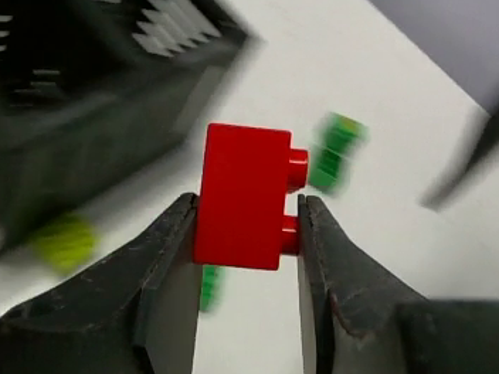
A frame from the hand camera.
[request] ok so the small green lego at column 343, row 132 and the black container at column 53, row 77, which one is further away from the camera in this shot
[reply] small green lego
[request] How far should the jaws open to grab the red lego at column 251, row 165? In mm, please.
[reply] 20
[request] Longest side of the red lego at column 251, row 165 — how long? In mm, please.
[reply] 32
